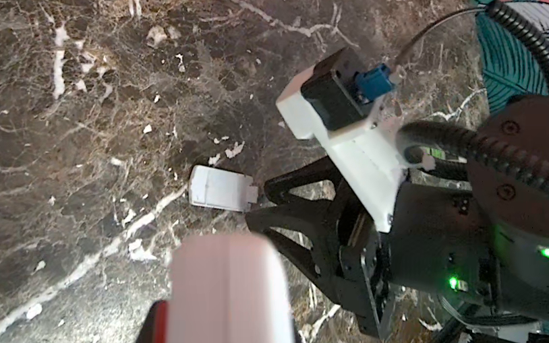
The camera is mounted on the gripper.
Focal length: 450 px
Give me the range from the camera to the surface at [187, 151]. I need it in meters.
0.314 meters.
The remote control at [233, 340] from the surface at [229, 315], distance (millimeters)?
3 millimeters.
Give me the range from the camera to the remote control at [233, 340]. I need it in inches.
2.7 inches.
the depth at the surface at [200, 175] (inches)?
12.6 inches.
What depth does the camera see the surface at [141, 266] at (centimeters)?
29.1 centimeters.
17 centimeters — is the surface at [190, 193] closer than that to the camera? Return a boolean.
False
